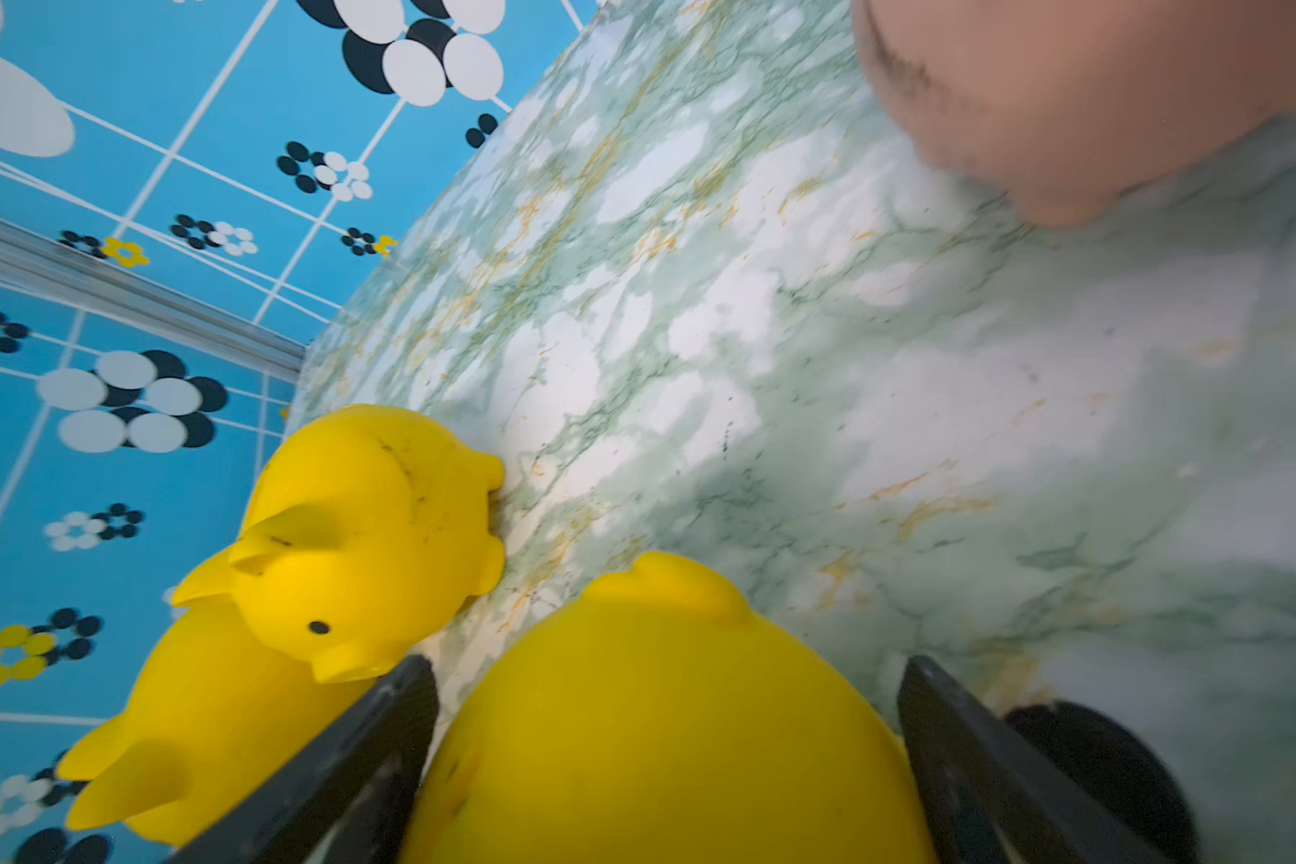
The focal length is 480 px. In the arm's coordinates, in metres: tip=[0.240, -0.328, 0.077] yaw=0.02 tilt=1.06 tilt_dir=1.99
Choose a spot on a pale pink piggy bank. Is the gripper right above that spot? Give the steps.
Pale pink piggy bank: at (1055, 97)
Spot straight below the gripper: (657, 682)
Offset right in the picture ≈ 0.096 m
Offset up in the picture ≈ 0.108 m
Picture right, in the arm's axes = (cos(yaw), sin(yaw)) = (cos(0.02), sin(0.02)) = (1.000, 0.020)
Picture up, in the arm's axes = (-sin(yaw), cos(yaw)) = (-0.020, 1.000)
Move = offset right · picture right + offset up · picture up = 0.096 · (1.000, 0.020) + 0.108 · (-0.020, 1.000) = (0.094, 0.110) m
New position = tip + move = (0.240, -0.328) + (0.094, 0.110) = (0.334, -0.218) m
Length of the move = √(0.094² + 0.110²) = 0.145 m
Lined up (within 0.02 m)? 0.145 ≥ 0.02, so no
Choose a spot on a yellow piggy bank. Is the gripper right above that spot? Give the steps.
Yellow piggy bank: at (367, 548)
Spot straight below the gripper: (657, 682)
Offset right in the picture ≈ -0.142 m
Offset up in the picture ≈ 0.043 m
Picture right, in the arm's axes = (cos(yaw), sin(yaw)) = (cos(0.02), sin(0.02)) = (1.000, 0.020)
Picture up, in the arm's axes = (-sin(yaw), cos(yaw)) = (-0.020, 1.000)
Move = offset right · picture right + offset up · picture up = -0.142 · (1.000, 0.020) + 0.043 · (-0.020, 1.000) = (-0.143, 0.040) m
New position = tip + move = (0.240, -0.328) + (-0.143, 0.040) = (0.097, -0.288) m
Length of the move = √((-0.143)² + 0.040²) = 0.148 m
Lined up (within 0.02 m)? 0.148 ≥ 0.02, so no
